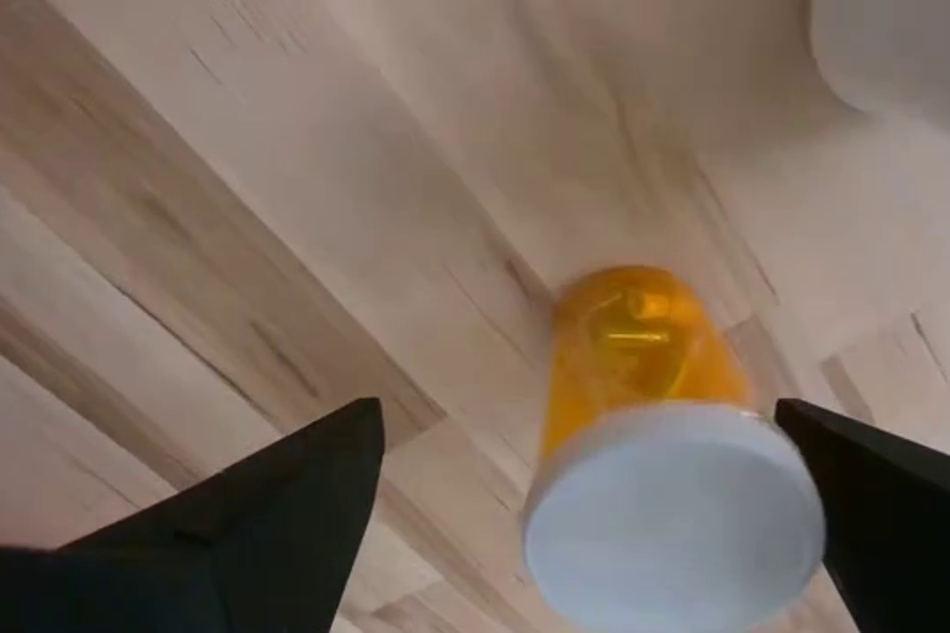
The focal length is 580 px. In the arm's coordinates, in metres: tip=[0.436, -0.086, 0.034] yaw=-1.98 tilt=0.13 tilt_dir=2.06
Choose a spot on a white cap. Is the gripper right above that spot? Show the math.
White cap: pixel (675, 512)
Spot straight below the gripper: (585, 420)
Gap right in the picture ≈ 0.012 m
Gap up in the picture ≈ 0.004 m
Picture right, in the arm's axes = (cos(yaw), sin(yaw)) = (cos(-1.98), sin(-1.98)) = (-0.398, -0.917)
Picture up, in the arm's axes = (-sin(yaw), cos(yaw)) = (0.917, -0.398)
Move = gap right × picture right + gap up × picture up = 0.012 × (-0.398, -0.917) + 0.004 × (0.917, -0.398) = (-0.001, -0.013) m
New position = tip + move = (0.436, -0.086) + (-0.001, -0.013) = (0.435, -0.099) m
Distance to move = √((-0.001)² + (-0.013)²) = 0.013 m
Lined up (within 0.02 m)? 0.013 < 0.02, so yes
